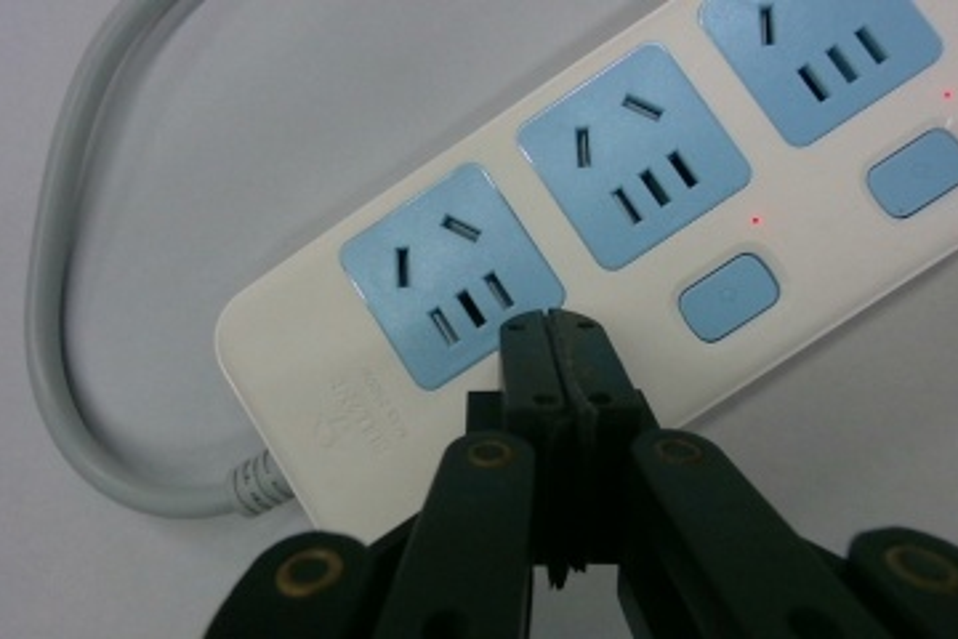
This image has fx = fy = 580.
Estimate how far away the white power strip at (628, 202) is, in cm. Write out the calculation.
Real size ≈ 6.9 cm
Edge pixels: (551, 83), (744, 383)
Size in the image = √((744 - 551)² + (383 - 83)²) = 357 px
Depth = focal length · real size / size in the image = 580 · 6.9 / 357 = 11.2 cm
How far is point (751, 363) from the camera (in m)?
0.108
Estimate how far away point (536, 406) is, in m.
0.075
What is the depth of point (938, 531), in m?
0.131
